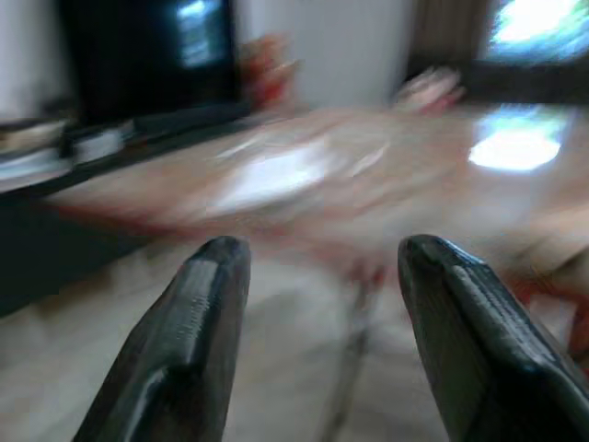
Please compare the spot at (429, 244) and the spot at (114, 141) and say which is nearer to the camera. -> spot at (429, 244)
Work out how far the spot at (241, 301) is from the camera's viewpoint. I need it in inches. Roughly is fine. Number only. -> 4
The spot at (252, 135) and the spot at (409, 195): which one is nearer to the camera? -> spot at (409, 195)
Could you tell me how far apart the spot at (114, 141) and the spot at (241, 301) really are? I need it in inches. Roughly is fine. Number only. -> 37
